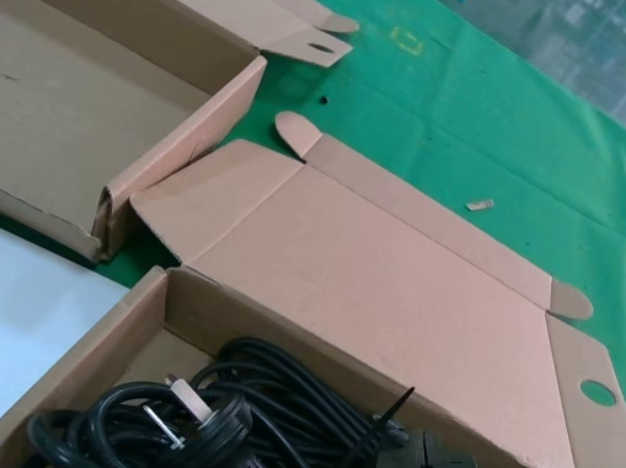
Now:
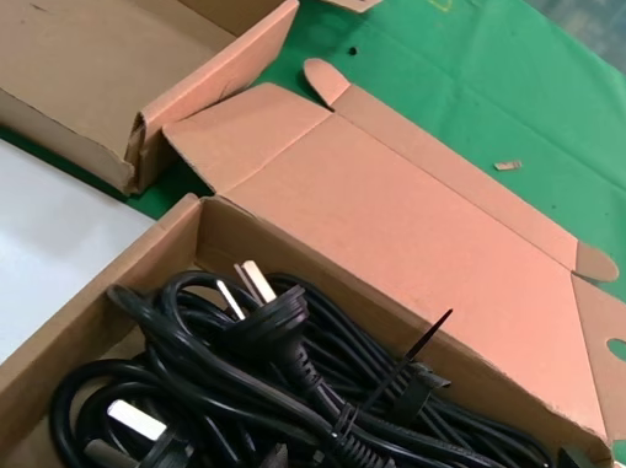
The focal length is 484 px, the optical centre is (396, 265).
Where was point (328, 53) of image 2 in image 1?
[300, 104]
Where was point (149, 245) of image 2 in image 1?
[114, 322]
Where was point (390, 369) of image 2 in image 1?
[362, 432]
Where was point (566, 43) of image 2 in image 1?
[536, 78]
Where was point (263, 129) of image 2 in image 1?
[233, 189]
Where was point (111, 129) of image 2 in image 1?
[81, 195]
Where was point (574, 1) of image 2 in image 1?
[550, 26]
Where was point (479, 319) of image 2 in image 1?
[448, 373]
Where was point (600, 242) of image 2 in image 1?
[574, 277]
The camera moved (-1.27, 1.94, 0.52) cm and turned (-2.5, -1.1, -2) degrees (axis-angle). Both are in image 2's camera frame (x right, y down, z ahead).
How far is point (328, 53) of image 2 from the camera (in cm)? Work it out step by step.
Match in image 1: (300, 104)
Lens distortion: small
With the camera's turn undone = (300, 104) rotated by (2.5, 1.1, 2) degrees = (314, 78)
Disparity in y = 78 - 53 = 25 px
Pixels from centre = 78 - 265 = -187 px
Depth = (focal length * move down - pixels from centre * move ahead) / disparity = (484 * 1.94 - (-187) * 0.52) / 25 = (938.96 - (-97.24)) / 25 = 1036.2 / 25 = 41.4 cm
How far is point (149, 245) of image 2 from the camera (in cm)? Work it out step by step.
Match in image 1: (114, 322)
Lens distortion: small
With the camera's turn undone = (114, 322) rotated by (2.5, 1.1, 2) degrees = (126, 291)
Disparity in y = 291 - 245 = 46 px
Pixels from centre = 291 - 265 = 26 px
Depth = (focal length * move down - pixels from centre * move ahead) / disparity = (484 * 1.94 - 26 * 0.52) / 46 = (938.96 - 13.52) / 46 = 925.44 / 46 = 20.1 cm
